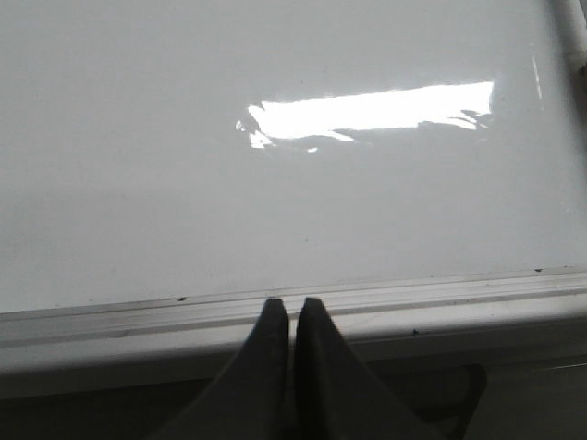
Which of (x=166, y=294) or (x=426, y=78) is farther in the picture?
(x=426, y=78)

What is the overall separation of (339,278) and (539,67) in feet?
0.45

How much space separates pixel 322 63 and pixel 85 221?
4.66 inches

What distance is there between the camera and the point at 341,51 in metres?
0.20

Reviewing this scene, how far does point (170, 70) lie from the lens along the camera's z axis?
0.19 metres

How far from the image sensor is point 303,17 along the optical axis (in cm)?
20.4

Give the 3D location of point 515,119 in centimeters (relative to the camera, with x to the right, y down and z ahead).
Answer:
(9.9, -4.5, 20.3)

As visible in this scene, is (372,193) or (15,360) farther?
(372,193)

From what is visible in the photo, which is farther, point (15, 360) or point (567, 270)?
point (567, 270)

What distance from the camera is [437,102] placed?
0.662 ft

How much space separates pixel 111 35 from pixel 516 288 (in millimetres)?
198

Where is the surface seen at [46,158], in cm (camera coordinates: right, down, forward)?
(-9.7, -2.4, 18.0)

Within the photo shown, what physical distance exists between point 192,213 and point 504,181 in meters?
0.13

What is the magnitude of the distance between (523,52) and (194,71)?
5.94 inches

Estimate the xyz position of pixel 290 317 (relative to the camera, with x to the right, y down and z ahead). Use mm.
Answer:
(-1, 21, 101)

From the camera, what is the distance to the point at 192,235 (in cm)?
17.9

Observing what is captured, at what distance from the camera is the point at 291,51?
0.656ft

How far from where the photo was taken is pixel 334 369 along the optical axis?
0.268ft

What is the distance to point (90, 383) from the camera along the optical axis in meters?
0.17

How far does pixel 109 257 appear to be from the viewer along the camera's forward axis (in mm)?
174

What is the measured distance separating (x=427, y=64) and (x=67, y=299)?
178 millimetres
